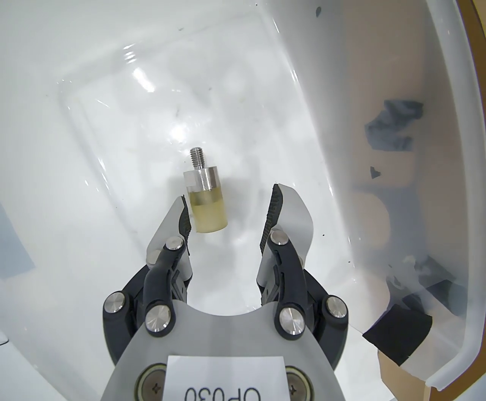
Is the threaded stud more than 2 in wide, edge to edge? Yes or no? no
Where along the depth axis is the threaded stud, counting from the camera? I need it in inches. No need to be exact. 5 in
